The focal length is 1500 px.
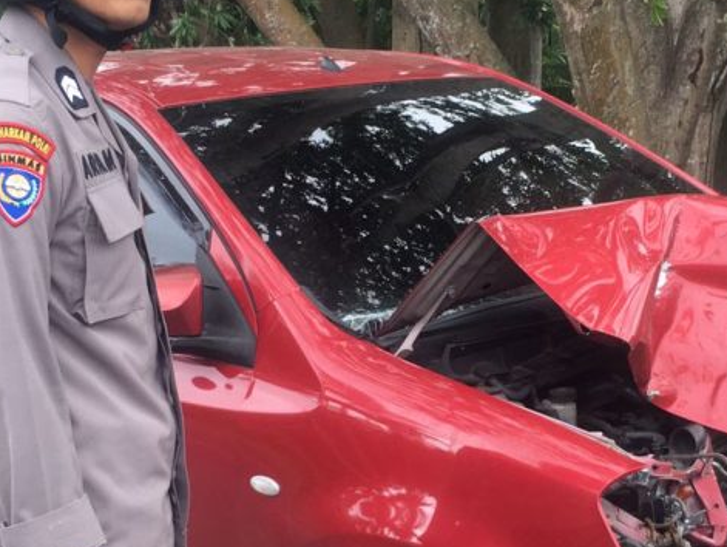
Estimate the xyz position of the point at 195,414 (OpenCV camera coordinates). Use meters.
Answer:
(-0.36, 0.31, 3.27)

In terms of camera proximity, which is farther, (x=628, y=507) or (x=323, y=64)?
(x=323, y=64)

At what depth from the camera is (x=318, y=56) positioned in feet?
14.3

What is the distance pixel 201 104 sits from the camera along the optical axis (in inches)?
149

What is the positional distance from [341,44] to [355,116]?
4136mm

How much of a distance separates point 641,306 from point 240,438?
0.89 meters

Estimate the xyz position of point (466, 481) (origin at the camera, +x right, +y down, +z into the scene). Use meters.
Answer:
(0.20, 0.39, 2.81)

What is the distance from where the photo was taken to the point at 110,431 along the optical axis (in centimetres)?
220

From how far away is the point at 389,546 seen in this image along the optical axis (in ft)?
9.50

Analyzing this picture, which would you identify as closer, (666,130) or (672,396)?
(672,396)

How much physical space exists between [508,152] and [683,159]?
70.5 inches

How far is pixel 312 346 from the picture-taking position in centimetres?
317

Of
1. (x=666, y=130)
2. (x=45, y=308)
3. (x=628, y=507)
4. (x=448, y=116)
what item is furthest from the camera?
(x=666, y=130)

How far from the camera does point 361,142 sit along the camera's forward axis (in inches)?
153

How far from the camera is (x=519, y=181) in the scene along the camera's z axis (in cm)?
398

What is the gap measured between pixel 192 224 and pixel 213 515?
2.18 ft

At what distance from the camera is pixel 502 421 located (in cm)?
288

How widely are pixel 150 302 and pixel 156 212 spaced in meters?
1.22

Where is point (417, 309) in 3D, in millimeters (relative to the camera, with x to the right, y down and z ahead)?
(120, 81, 3305)

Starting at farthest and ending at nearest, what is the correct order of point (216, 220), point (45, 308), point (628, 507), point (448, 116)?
point (448, 116)
point (216, 220)
point (628, 507)
point (45, 308)

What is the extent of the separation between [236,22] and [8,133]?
20.4 feet

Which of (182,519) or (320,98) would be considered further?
(320,98)

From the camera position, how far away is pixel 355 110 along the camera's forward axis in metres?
4.00
